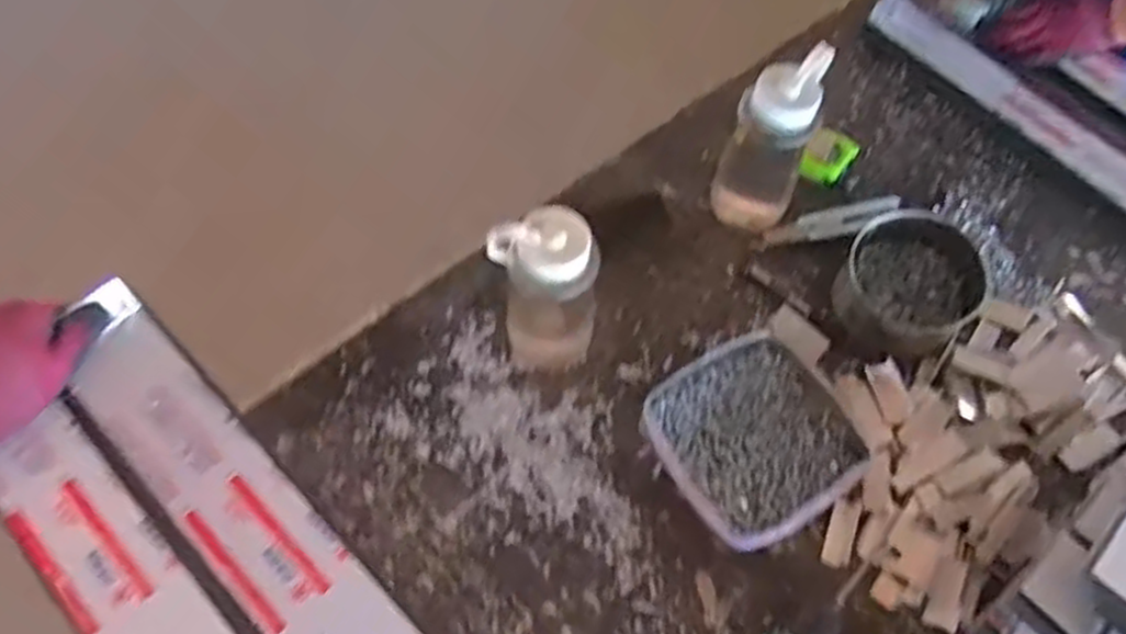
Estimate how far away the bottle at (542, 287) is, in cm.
86.8
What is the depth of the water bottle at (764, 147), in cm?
97.3
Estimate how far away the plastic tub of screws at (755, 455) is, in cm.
86.7
